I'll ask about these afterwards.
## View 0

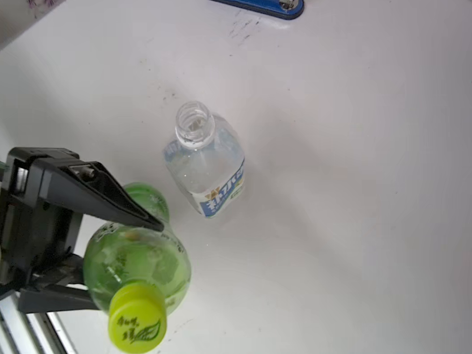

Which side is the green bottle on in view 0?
left
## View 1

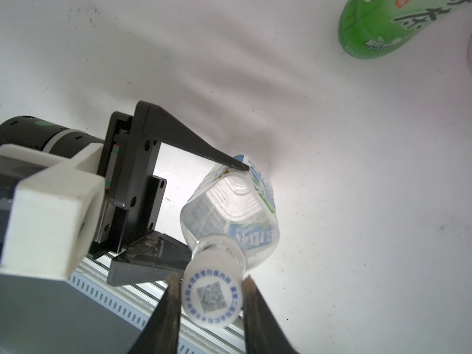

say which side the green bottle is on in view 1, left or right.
right
